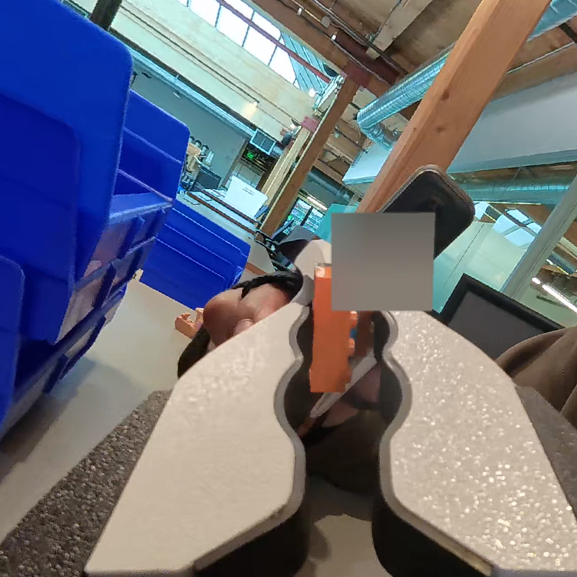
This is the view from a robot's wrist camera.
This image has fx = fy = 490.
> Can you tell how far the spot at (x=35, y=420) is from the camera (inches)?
Depth: 10.7 in.
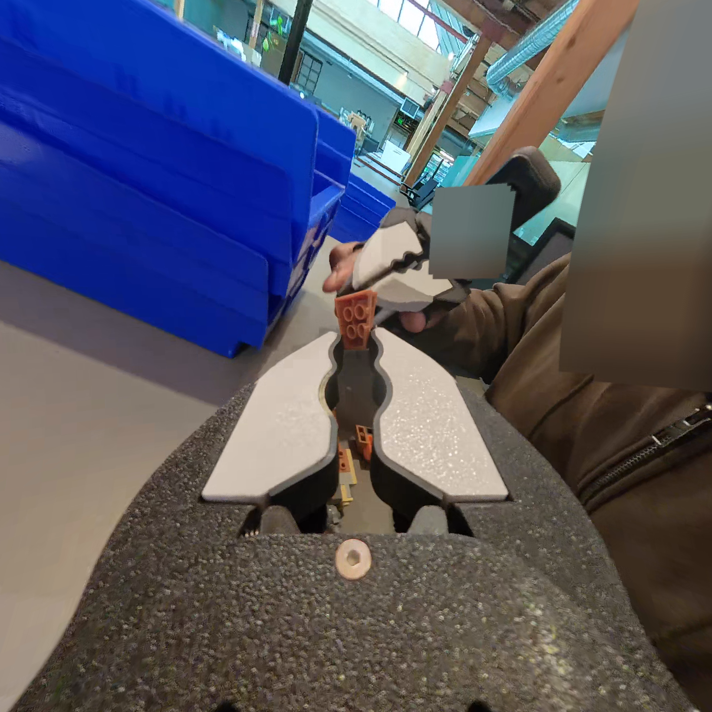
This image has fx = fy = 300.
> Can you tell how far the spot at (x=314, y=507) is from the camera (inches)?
Depth: 3.0 in.
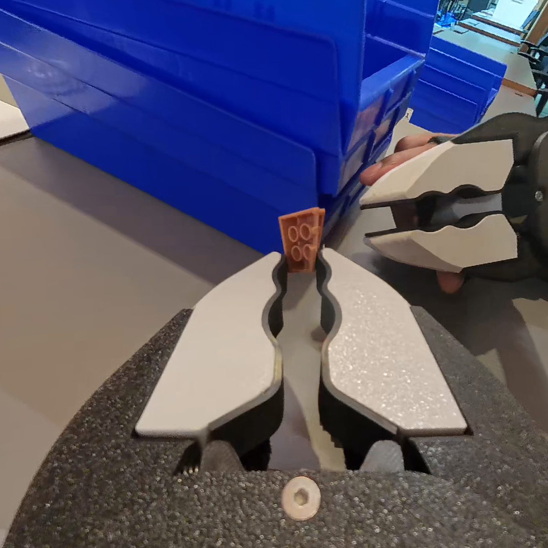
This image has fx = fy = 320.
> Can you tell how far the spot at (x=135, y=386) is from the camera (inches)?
Depth: 3.0 in.
